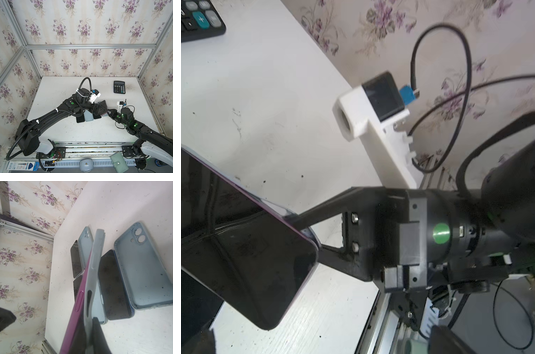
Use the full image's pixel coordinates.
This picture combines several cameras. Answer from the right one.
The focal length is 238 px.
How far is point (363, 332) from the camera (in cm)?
35.9
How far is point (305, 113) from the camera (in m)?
0.431
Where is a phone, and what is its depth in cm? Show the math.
Position in the image: (222, 235)
Edge pixels: (190, 274), (251, 195)
Span in pixels = sqrt((251 - 190)^2 + (274 - 195)^2) = 100 px
Physical span ≈ 6.8 cm
Distance from the camera = focal length * physical span / span in pixels = 238 * 6.8 / 100 = 16.2 cm
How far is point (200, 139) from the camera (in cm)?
31.2
